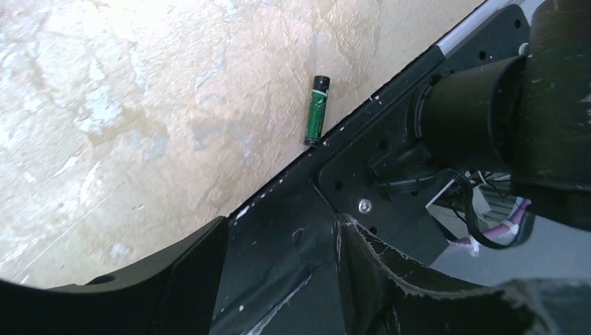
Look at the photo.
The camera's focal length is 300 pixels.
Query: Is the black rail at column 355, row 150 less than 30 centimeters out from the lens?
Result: Yes
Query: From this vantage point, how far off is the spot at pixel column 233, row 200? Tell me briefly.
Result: Estimated at 17.9 centimeters.
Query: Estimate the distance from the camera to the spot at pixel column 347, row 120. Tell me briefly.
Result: 19.5 centimeters from the camera.
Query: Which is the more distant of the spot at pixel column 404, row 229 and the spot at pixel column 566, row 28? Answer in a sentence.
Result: The farther one is the spot at pixel column 404, row 229.
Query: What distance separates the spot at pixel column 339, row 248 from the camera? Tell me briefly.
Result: Roughly 13.1 centimeters.
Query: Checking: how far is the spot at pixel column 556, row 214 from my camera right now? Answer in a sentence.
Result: It's 10.6 centimeters away.
